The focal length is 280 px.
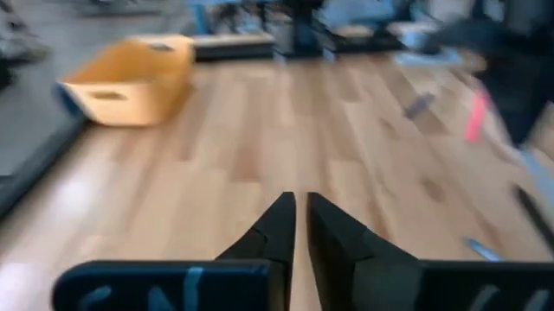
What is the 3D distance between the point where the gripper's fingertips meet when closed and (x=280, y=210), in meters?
0.025

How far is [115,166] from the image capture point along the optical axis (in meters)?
0.374

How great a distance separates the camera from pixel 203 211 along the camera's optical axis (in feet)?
1.009

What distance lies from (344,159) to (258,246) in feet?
1.013

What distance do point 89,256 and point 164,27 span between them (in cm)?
415.9

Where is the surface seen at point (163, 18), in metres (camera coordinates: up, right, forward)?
(2.014, -1.669, 4.013)

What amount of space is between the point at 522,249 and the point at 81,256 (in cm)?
41.6

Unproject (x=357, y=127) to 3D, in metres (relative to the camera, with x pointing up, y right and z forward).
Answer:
(0.045, 0.116, 0.411)

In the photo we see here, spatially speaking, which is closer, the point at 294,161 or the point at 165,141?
the point at 294,161

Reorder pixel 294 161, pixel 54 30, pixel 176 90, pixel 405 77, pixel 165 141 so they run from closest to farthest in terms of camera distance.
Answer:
pixel 294 161
pixel 165 141
pixel 176 90
pixel 405 77
pixel 54 30

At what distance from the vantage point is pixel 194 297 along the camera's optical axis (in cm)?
3.5

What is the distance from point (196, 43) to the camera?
2.244 ft

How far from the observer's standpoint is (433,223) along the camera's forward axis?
0.279 metres

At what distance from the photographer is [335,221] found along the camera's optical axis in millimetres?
78

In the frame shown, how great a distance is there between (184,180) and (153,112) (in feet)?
0.482

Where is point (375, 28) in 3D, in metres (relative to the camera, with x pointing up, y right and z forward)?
(0.285, 0.211, 0.611)

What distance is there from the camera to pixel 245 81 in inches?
21.50

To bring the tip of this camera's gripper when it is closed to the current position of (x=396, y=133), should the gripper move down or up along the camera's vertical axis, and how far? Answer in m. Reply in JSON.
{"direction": "up", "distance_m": 0.054}

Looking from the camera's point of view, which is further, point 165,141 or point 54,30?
point 54,30

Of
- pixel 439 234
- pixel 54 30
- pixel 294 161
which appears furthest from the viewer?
pixel 54 30

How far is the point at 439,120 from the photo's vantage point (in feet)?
1.354

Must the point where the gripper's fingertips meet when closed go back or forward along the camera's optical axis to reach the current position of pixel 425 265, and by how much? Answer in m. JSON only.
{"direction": "back", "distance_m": 0.074}

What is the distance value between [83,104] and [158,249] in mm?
284

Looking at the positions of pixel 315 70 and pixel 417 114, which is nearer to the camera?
pixel 417 114

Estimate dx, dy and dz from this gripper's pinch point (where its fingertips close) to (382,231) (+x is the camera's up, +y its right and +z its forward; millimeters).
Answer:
(-53, 92, 166)

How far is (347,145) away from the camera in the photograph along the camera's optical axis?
0.381 m

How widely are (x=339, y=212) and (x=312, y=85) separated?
0.460 metres
